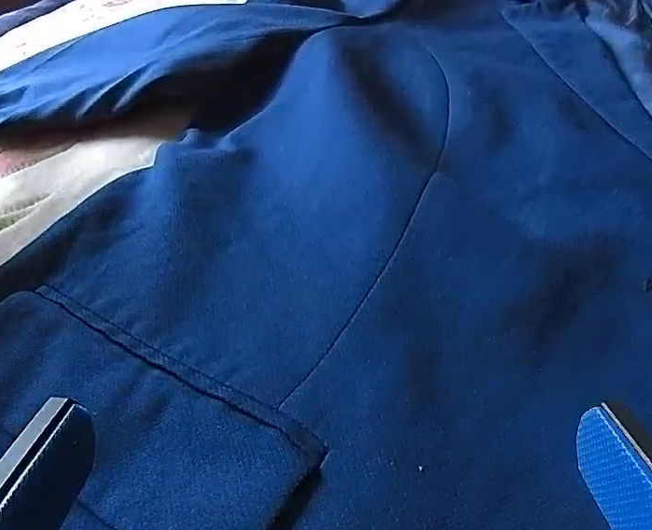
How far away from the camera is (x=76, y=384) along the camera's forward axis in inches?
6.19

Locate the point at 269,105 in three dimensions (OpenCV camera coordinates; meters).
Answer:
(-0.027, -0.074, 0.263)

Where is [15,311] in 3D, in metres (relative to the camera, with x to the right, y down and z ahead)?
(-0.106, 0.016, 0.178)

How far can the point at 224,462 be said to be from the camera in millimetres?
138

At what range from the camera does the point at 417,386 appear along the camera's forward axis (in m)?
0.152

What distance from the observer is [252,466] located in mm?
136

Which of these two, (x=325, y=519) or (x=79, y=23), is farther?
(x=79, y=23)

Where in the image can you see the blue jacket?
(387, 212)

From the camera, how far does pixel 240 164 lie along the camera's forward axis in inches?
9.02

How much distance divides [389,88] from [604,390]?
0.165 m

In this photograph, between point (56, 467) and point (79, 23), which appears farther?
point (79, 23)

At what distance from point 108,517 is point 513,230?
0.510 feet

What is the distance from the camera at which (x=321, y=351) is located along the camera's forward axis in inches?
6.48

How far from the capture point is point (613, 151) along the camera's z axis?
9.05 inches

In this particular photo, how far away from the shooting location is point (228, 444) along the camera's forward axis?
14.1cm

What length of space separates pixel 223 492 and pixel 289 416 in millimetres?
27

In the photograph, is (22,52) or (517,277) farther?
(22,52)

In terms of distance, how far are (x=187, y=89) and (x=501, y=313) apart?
7.53 inches
